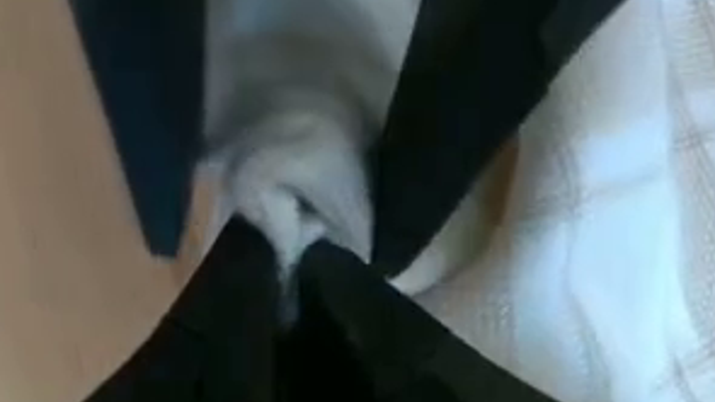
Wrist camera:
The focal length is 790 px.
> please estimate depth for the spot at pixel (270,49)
0.138m
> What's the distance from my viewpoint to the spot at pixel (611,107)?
0.172m
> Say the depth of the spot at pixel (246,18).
0.140m
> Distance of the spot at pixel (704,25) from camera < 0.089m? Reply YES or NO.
NO
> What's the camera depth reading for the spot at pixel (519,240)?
0.159m
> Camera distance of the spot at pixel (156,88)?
0.083m
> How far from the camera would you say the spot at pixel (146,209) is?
0.093m
